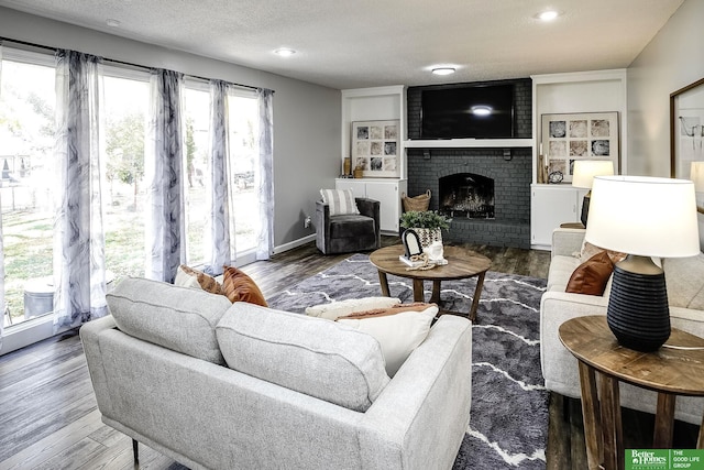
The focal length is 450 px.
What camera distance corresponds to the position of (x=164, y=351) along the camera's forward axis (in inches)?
66.6

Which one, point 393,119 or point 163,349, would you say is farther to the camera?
point 393,119

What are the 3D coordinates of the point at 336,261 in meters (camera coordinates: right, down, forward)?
(-0.20, 0.34, 5.70)

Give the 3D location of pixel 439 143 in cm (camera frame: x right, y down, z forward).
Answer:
(136, -142, 700)

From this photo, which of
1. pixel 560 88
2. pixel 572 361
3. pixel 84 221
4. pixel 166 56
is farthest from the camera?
pixel 560 88

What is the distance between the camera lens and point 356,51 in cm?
461

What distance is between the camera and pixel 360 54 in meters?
4.77

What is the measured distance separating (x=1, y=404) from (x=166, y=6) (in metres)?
2.71

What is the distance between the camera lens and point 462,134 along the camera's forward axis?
6887 millimetres

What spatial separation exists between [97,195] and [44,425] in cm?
202

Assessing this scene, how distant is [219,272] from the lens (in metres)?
5.10

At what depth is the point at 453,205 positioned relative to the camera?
7430 millimetres

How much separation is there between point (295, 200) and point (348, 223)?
990 mm

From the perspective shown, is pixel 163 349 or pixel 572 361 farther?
pixel 572 361

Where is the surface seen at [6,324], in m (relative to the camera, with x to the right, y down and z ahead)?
(-2.51, 0.65, 3.26)

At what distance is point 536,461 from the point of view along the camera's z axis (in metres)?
1.93

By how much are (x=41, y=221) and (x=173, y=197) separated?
119cm

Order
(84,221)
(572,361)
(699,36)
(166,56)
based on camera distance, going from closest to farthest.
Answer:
(572,361) < (699,36) < (84,221) < (166,56)

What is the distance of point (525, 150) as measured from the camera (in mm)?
6695

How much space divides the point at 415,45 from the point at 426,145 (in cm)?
277

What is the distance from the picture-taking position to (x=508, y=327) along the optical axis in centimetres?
344

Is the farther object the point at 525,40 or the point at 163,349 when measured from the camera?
the point at 525,40

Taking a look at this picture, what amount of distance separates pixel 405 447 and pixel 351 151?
6925 mm
